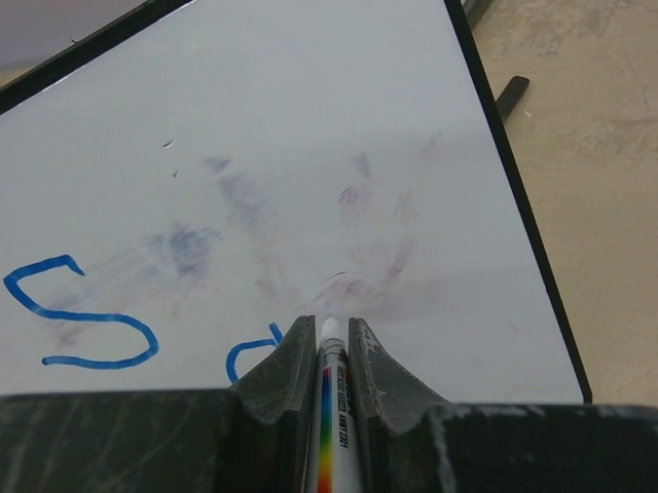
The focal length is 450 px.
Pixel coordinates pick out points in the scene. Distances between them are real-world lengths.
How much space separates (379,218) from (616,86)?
0.296m

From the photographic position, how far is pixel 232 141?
15.5 centimetres

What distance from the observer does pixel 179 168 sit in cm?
15.4

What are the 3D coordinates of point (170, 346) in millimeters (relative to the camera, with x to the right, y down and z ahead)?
(-62, 39, 174)

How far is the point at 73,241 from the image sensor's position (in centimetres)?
15.3

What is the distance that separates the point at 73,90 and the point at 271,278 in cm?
9.0

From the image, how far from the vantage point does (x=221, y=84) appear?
14.8cm

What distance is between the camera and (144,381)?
0.176 meters

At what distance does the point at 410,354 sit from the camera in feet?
0.673

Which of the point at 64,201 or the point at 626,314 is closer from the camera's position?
the point at 64,201

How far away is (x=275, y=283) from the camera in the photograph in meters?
0.177

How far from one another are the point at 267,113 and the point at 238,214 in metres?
0.037

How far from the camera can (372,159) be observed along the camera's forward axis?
0.559 ft

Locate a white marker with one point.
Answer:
(329, 411)

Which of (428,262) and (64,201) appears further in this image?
(428,262)

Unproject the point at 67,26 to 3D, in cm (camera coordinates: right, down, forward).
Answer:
(-31.8, -26.8, 55.0)

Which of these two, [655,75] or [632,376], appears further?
[655,75]

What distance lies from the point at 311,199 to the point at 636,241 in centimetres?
25.9
